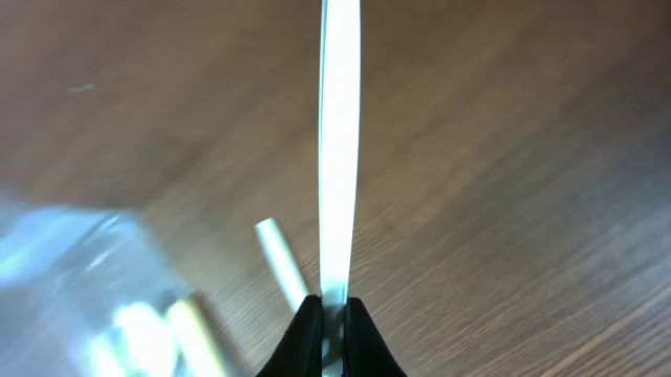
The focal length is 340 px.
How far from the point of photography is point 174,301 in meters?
0.270

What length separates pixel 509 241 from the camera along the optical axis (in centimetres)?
22.2

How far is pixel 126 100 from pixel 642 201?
1.267 ft

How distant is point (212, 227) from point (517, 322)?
0.227 meters

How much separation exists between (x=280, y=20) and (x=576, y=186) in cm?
23.9

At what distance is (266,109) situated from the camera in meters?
0.262

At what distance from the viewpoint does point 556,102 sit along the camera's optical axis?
219mm

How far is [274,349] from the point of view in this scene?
0.252 meters

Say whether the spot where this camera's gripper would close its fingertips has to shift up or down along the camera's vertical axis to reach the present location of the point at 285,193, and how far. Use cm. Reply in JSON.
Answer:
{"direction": "up", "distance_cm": 3.1}

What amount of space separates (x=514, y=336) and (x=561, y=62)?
18.1cm

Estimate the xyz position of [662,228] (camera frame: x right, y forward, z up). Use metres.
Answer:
(0.199, 0.204, -0.025)

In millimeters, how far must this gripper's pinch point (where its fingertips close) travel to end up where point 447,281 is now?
157

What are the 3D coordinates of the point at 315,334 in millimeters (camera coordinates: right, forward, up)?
(-4, 70, -30)

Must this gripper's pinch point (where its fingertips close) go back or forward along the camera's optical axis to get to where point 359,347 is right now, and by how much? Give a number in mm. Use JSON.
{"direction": "back", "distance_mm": 30}

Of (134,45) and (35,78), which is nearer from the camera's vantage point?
(134,45)

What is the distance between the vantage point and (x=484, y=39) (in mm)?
230

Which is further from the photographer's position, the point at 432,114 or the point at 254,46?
the point at 254,46

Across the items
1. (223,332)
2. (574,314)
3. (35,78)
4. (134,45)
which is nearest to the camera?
(574,314)

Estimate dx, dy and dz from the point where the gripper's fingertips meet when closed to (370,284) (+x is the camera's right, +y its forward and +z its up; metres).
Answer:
(0.027, 0.144, -0.033)

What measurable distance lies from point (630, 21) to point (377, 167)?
18.2 cm

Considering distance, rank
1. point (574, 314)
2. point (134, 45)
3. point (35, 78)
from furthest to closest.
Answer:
point (35, 78) > point (134, 45) > point (574, 314)

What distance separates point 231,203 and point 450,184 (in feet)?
0.535

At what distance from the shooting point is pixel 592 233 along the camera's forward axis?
0.693 feet

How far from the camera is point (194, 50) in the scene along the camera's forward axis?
0.278m

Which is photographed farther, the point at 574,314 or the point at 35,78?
the point at 35,78

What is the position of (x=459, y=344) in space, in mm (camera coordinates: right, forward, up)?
(85, 225, -104)

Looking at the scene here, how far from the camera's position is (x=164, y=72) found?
284 mm
